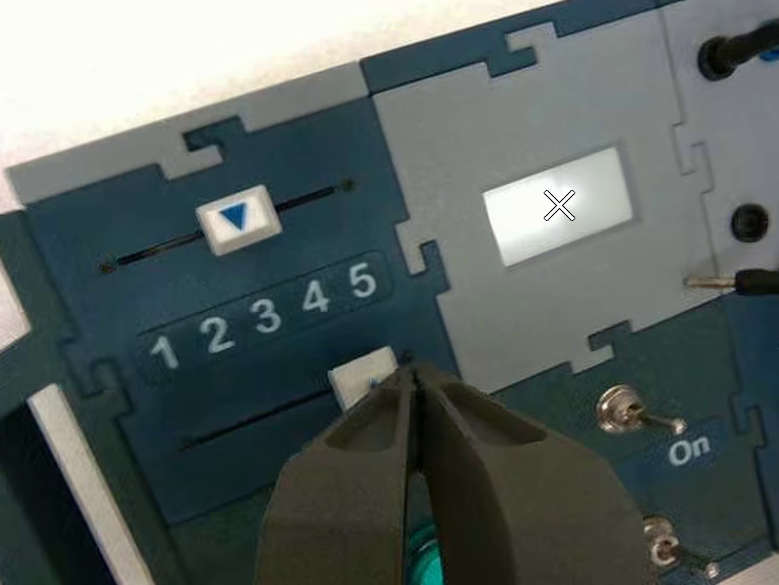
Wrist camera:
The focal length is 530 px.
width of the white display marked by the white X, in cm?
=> About 2.4 centimetres across.
